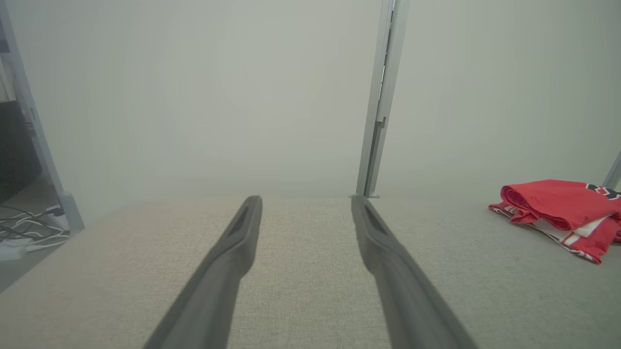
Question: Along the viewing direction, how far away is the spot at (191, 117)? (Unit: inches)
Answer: 25.2 in

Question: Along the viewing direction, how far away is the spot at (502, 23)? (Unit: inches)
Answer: 23.3 in

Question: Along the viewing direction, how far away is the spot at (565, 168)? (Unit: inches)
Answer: 30.7 in

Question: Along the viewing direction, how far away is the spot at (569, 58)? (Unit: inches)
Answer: 25.1 in

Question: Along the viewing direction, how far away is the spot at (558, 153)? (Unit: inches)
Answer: 29.9 in

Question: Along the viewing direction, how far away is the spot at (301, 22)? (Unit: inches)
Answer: 22.3 in

